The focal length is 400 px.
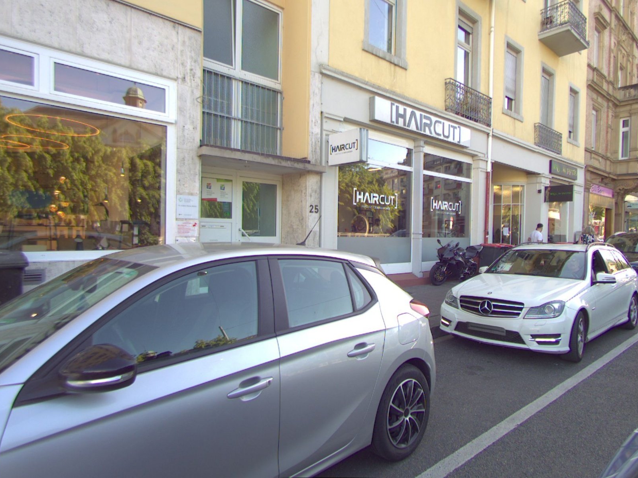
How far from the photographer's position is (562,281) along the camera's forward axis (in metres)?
5.17

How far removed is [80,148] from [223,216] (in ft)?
23.5

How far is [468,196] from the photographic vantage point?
39.9 feet

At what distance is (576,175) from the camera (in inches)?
665

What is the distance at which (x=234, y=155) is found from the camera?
646 cm

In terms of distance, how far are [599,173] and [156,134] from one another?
20347 millimetres

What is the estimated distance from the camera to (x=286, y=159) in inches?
280

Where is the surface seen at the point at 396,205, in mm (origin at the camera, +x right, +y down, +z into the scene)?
(1894, -795, 9696)

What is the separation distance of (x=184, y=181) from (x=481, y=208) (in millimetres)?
9133

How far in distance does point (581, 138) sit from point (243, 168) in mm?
16499

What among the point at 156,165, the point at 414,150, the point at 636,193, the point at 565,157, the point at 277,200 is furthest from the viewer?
the point at 636,193

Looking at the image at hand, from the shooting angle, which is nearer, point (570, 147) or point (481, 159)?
point (481, 159)

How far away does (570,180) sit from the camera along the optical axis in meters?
17.2

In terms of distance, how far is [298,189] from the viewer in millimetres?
7942

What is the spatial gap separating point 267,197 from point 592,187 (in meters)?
17.0

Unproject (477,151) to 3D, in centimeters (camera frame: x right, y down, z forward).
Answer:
(477, -252, 1179)

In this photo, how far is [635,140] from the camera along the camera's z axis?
20137mm

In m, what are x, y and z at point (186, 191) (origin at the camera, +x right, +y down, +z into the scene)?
(-2.05, -0.71, 6.20)

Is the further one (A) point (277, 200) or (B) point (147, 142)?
(A) point (277, 200)

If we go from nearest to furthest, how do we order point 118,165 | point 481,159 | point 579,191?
point 118,165 → point 481,159 → point 579,191

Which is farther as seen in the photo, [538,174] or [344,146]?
[538,174]

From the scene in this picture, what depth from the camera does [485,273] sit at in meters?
6.09

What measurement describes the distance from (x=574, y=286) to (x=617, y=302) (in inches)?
55.3
